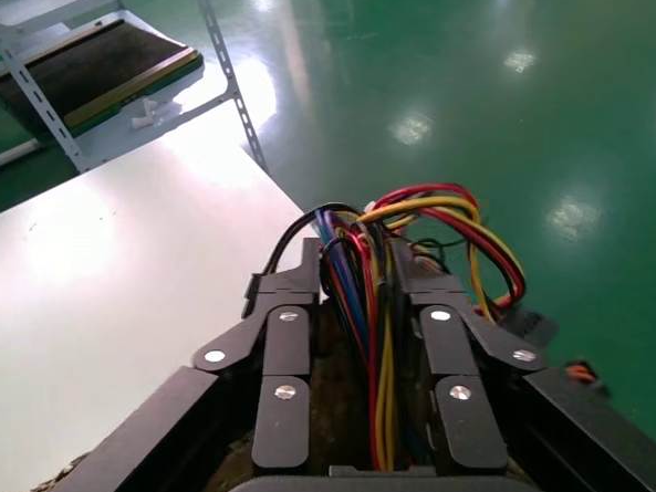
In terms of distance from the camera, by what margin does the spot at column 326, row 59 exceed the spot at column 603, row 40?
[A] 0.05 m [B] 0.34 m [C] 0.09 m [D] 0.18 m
B
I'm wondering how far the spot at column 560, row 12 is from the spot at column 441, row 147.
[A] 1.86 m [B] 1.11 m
B
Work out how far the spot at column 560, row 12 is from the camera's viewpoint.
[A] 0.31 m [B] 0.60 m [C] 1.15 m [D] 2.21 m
D
